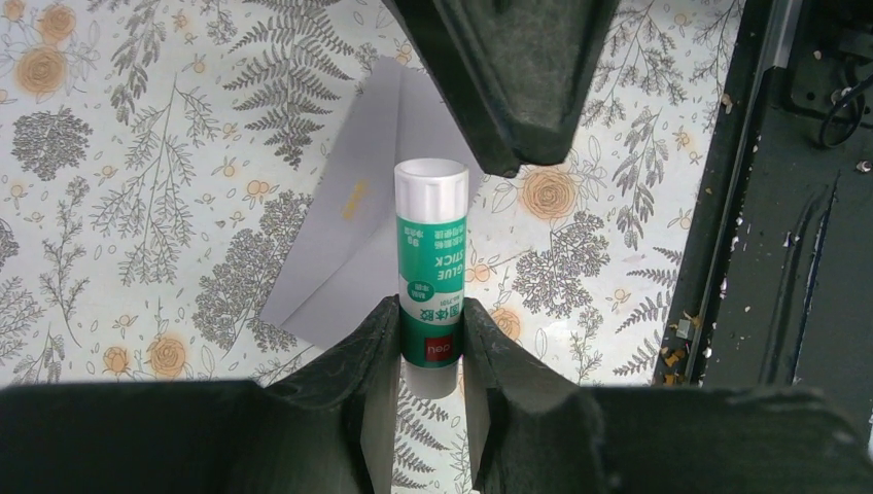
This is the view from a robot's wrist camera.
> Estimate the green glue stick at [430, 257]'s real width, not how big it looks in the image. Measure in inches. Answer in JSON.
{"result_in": 0.8}
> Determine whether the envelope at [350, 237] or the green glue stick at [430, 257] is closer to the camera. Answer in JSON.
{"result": "green glue stick"}
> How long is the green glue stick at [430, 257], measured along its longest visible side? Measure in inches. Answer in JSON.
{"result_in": 2.4}
